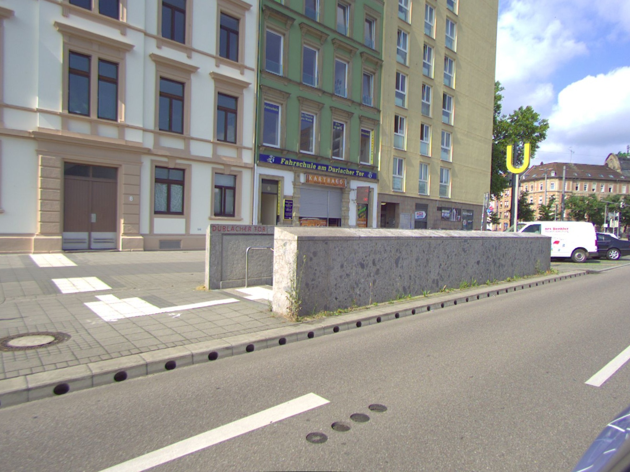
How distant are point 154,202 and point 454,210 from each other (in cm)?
2305

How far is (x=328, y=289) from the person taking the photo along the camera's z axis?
6.51m

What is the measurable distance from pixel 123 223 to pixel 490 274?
1265 centimetres

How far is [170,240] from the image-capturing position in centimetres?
1595

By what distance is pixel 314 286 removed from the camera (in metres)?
6.28

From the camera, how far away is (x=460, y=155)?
3095 cm

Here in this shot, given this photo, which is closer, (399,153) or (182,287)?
(182,287)

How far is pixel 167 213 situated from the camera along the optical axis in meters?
16.0

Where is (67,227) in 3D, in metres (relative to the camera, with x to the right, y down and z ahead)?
(-8.81, -0.27, 13.68)

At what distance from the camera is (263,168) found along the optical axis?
744 inches

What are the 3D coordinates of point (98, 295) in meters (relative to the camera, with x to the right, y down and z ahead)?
(-4.06, 1.08, 7.24)

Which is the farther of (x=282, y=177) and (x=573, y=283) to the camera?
(x=282, y=177)

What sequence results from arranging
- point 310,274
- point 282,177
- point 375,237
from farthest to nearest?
point 282,177, point 375,237, point 310,274

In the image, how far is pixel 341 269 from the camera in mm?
6696

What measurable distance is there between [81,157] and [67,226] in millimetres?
2407

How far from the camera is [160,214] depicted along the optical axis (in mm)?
15693

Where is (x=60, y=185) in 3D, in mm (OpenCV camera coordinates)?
(-8911, -1717, 13482)

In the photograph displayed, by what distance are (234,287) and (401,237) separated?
355cm

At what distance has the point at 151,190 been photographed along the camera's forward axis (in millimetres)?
15668

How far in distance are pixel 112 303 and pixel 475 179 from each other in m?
31.6

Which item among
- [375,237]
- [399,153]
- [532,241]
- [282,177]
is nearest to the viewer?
[375,237]

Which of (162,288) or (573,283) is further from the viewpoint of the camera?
(573,283)

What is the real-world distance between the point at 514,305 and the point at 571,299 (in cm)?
175
